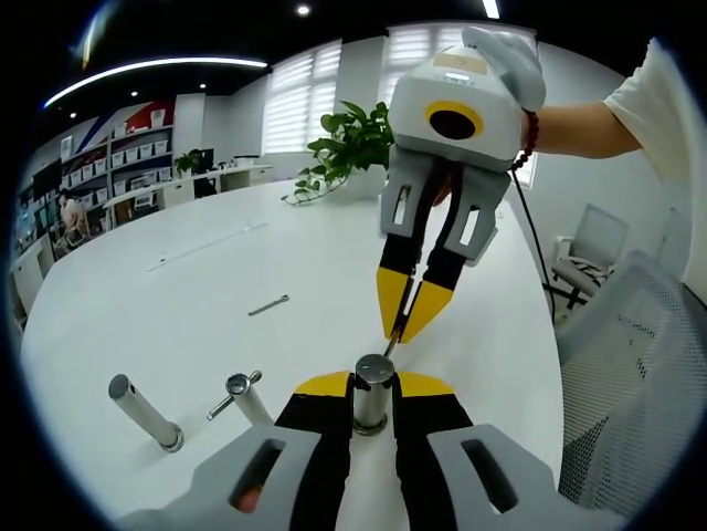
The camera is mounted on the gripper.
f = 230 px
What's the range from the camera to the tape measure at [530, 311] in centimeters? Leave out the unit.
not in frame

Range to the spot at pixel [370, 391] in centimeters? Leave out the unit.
10.3

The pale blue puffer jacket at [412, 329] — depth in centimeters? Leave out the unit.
not in the image

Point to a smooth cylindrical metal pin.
[375, 394]

